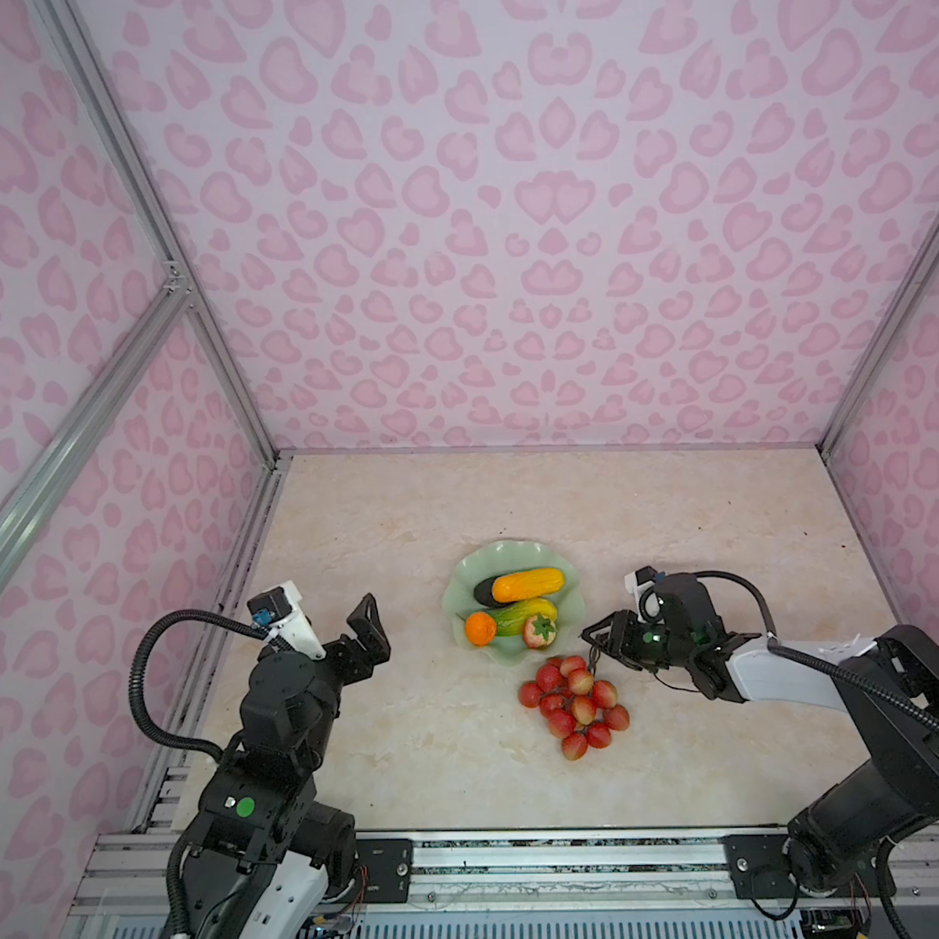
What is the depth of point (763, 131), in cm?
82.6
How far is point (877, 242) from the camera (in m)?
0.939
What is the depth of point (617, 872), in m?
0.762
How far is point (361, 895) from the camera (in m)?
0.724
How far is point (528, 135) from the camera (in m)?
0.836
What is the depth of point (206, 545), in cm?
105.5
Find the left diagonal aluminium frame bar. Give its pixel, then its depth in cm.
(173, 297), 90.4 cm
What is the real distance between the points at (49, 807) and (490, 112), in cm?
105.4
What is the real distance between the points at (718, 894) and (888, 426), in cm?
84.6
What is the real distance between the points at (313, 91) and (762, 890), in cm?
118.6
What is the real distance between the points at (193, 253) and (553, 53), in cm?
62.2
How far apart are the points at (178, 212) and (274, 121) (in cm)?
21.4
